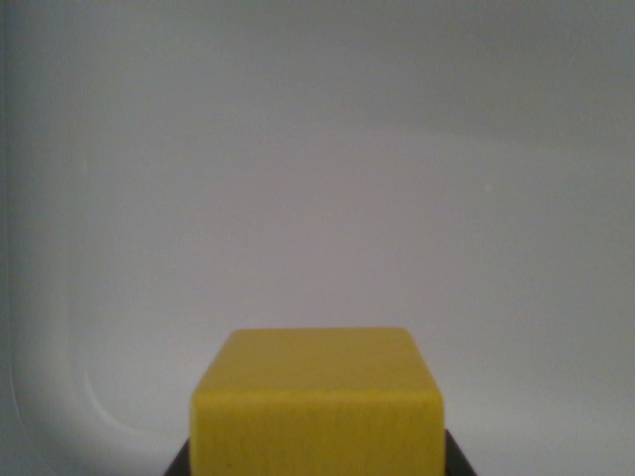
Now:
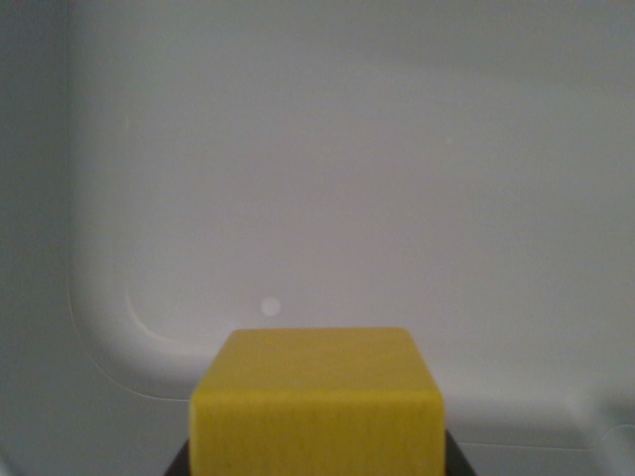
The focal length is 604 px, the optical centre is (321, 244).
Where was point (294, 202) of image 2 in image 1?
[291, 262]
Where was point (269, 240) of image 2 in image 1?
[260, 309]
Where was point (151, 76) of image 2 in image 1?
[109, 104]
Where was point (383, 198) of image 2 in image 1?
[404, 258]
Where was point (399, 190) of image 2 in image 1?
[425, 248]
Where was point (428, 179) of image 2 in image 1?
[461, 235]
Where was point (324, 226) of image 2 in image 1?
[330, 292]
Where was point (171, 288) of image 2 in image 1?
[136, 368]
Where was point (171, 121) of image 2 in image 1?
[135, 161]
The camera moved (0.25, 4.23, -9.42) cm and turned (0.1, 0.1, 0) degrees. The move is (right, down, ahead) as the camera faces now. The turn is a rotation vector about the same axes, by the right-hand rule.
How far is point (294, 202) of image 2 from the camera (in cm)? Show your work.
Same point in image 1: (291, 262)
Lens distortion: small
Corrected for the turn = (291, 262) rotated by (-0.1, -0.1, 0) degrees = (290, 263)
Disparity in y = 263 - 202 = 61 px
Pixels from centre = 263 - 244 = 19 px
Depth = (focal length * move down - pixels from centre * move ahead) / disparity = (604 * 4.23 - 19 * (-9.42)) / 61 = (2554.92 - (-178.98)) / 61 = 2733.9 / 61 = 44.8 cm
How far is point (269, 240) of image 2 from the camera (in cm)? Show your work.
Same point in image 1: (260, 309)
Lens distortion: small
Corrected for the turn = (260, 309) rotated by (-0.1, -0.1, 0) degrees = (259, 310)
Disparity in y = 310 - 240 = 70 px
Pixels from centre = 310 - 244 = 66 px
Depth = (focal length * move down - pixels from centre * move ahead) / disparity = (604 * 4.23 - 66 * (-9.42)) / 70 = (2554.92 - (-621.72)) / 70 = 3176.64 / 70 = 45.4 cm
